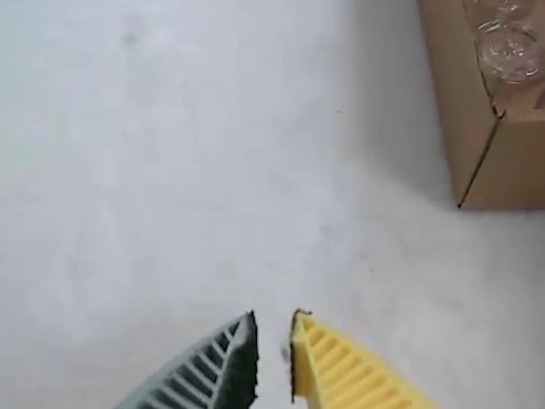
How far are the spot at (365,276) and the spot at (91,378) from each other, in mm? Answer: Around 97 millimeters.
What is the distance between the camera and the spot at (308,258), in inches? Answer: Around 7.5 inches.
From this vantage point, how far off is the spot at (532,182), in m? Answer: Around 0.181 meters.
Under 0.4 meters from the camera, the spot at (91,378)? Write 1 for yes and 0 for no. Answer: 1
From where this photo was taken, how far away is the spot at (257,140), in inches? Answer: Around 8.4 inches.
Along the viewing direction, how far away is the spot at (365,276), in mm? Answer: Around 188 millimeters.
